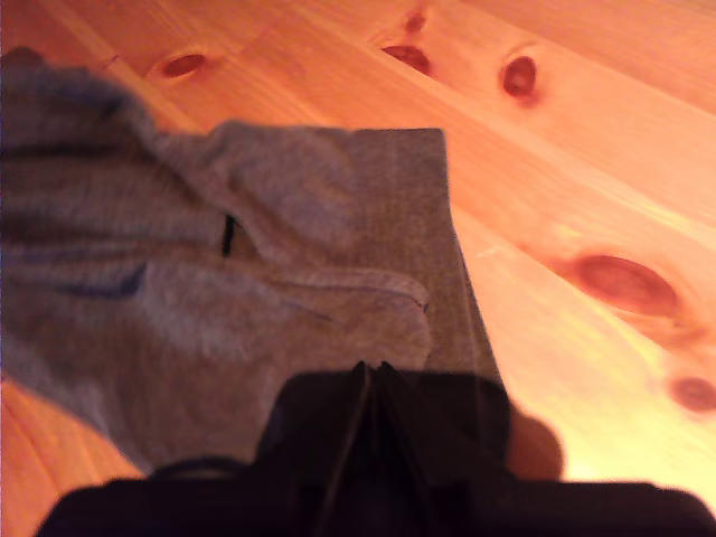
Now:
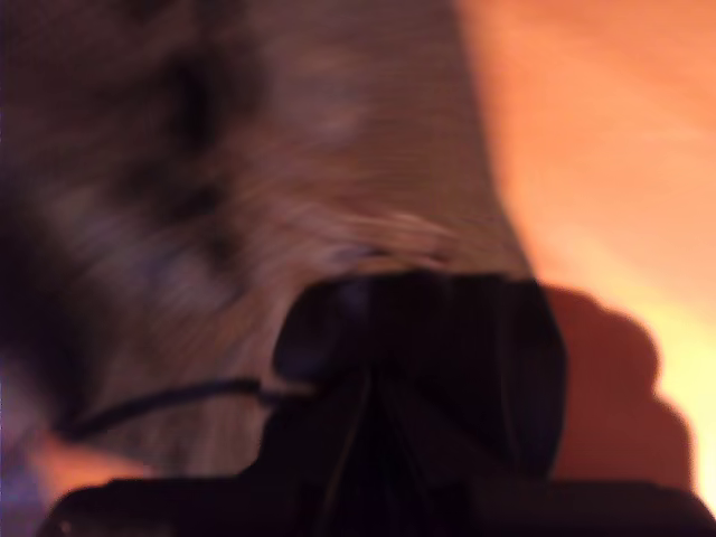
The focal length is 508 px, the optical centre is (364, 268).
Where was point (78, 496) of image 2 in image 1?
on the gripper
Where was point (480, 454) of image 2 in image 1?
on the gripper
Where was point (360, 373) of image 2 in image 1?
on the gripper
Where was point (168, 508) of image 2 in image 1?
on the gripper
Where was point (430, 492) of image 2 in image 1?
on the gripper
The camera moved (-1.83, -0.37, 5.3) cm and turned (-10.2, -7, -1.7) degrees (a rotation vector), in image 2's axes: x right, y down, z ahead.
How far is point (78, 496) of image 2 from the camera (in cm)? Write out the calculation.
Same point in image 1: it moves with the camera, so can't triangulate
Depth by eye ≈ 5.6 cm
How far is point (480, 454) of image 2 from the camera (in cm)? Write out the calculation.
Same point in image 1: it moves with the camera, so can't triangulate
Depth by eye ≈ 8.6 cm
